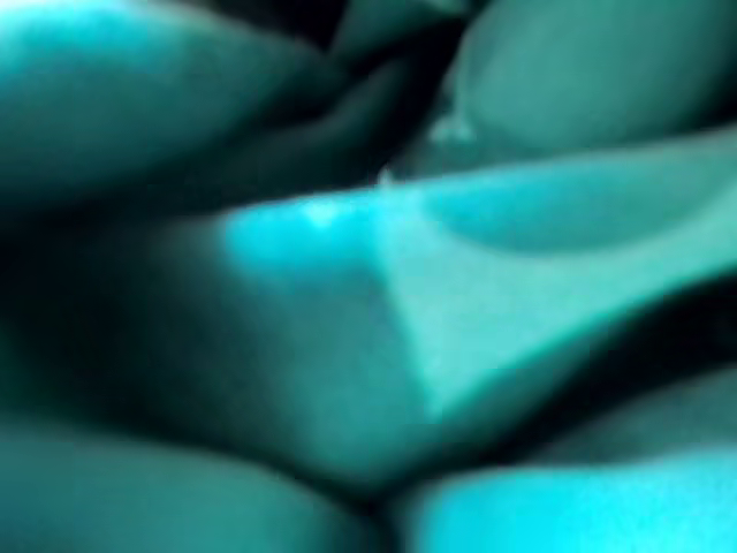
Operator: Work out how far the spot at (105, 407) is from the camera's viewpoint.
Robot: 5.1 cm
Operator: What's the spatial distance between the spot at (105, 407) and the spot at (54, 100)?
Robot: 4.5 cm
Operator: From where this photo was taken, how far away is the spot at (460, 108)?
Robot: 7.6 cm
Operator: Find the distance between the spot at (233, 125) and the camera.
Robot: 6.6 cm
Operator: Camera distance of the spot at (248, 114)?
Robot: 6.7 cm
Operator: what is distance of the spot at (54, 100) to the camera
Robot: 4.9 cm
